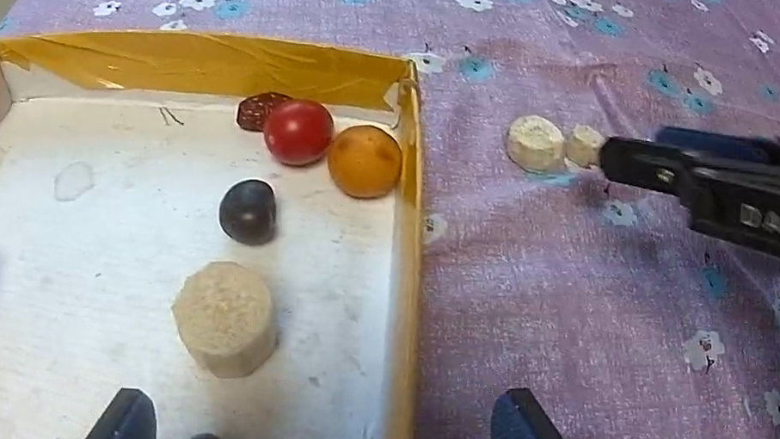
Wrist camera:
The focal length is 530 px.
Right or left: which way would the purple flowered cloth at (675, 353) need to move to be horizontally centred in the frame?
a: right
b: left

b: left

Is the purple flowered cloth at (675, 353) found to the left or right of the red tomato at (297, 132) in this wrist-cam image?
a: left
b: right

b: right

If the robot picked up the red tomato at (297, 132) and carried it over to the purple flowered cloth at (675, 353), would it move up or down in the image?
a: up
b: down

b: down

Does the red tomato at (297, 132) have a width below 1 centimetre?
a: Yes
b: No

b: No

